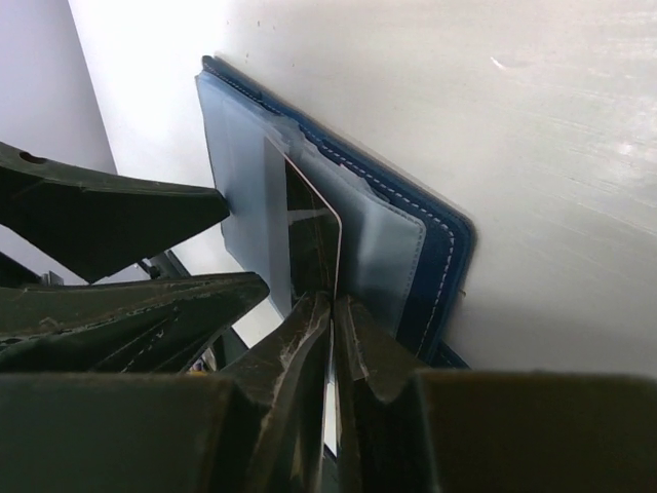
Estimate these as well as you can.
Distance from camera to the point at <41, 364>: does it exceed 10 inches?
no

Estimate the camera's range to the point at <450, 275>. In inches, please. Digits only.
4.4

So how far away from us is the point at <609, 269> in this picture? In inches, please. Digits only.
3.2

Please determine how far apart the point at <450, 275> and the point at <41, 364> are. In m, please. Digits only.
0.117

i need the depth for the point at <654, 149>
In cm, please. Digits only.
6.9

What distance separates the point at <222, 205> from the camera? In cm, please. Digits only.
21.6

